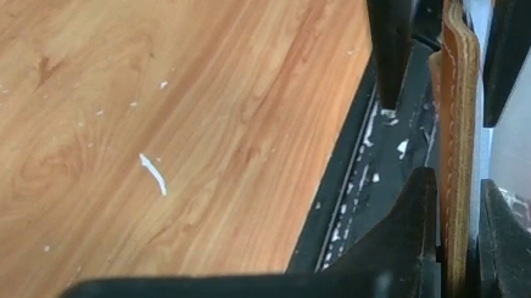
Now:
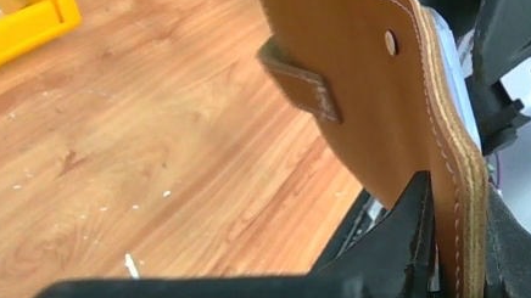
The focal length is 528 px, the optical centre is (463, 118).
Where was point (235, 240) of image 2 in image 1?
[251, 119]
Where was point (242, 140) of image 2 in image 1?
[231, 12]
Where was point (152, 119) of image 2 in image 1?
[123, 6]
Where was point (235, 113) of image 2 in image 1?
out of view
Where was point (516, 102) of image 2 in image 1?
out of view
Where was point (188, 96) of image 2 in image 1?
out of view
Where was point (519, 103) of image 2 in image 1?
out of view
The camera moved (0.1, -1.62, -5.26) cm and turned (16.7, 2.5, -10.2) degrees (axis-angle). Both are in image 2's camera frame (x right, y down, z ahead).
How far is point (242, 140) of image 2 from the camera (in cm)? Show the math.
In image 1: (231, 12)
Lens distortion: small
With the camera's turn undone = (231, 12) rotated by (-16.7, -2.5, 10.2) degrees = (218, 125)
Shift in x = 218 - 242 = -24 px
Pixels from centre = 218 - 463 = -245 px
Depth = (focal length * move right - pixels from centre * move ahead) / shift = (528 * 0.1 - (-245) * (-5.26)) / (-24) = (52.8 - 1288.7) / (-24) = -1235.9 / (-24) = 51.5 cm
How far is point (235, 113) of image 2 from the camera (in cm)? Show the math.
In image 1: out of view, so can't triangulate
Estimated depth: about 51.8 cm
